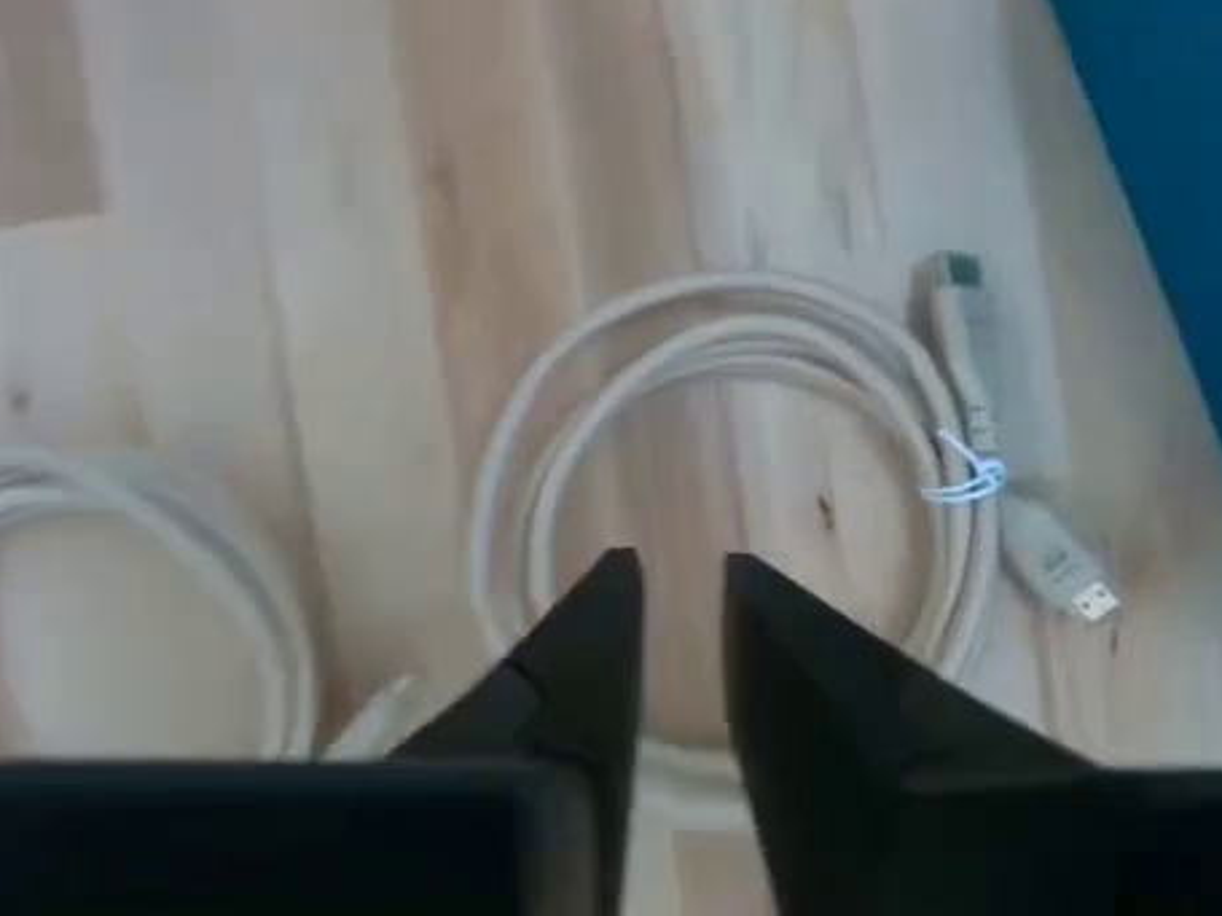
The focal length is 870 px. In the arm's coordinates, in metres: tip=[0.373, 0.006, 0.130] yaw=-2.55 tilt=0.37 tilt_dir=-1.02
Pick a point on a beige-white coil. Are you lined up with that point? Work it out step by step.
Beige-white coil: pixel (750, 329)
Going straight down, the gripper lands at: (633, 508)
Offset right in the image ~ 0.034 m
Offset up in the image ~ 0.052 m
Image right, in the arm's axes = (cos(yaw), sin(yaw)) = (cos(-2.55), sin(-2.55)) = (-0.830, -0.558)
Image up, in the arm's axes = (-sin(yaw), cos(yaw)) = (0.558, -0.830)
Move = offset right * image right + offset up * image up = 0.034 * (-0.830, -0.558) + 0.052 * (0.558, -0.830) = (0.001, -0.062) m
New position = tip + move = (0.373, 0.006) + (0.001, -0.062) = (0.374, -0.056) m
Length of the move = sqrt(0.001**2 + (-0.062)**2) = 0.062 m
Lined up (within 0.02 m)? 0.062 >= 0.02, so no
